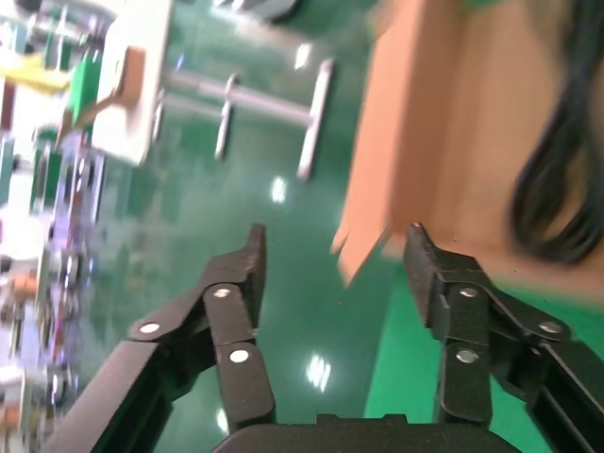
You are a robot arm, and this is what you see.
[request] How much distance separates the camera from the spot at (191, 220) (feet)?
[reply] 9.5
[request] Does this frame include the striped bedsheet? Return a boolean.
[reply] False
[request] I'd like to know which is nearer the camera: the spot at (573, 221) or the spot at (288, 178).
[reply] spot at (573, 221)
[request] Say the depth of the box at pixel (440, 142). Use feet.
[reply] 1.1
